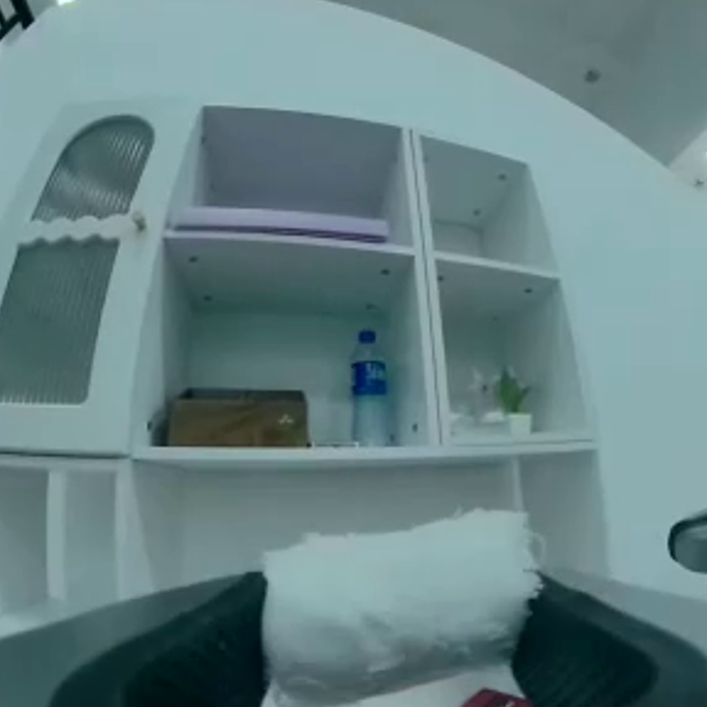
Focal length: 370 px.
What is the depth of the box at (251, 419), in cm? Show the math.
Physical size ≈ 19.9 cm
Edge pixels: (168, 419), (308, 419)
Size in the image = 308 - 168 = 140 px
Depth = focal length * physical size / size in the image = 370 * 19.9 / 140 = 52.6 cm
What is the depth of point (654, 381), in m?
0.96
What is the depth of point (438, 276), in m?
0.64
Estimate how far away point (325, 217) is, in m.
0.55
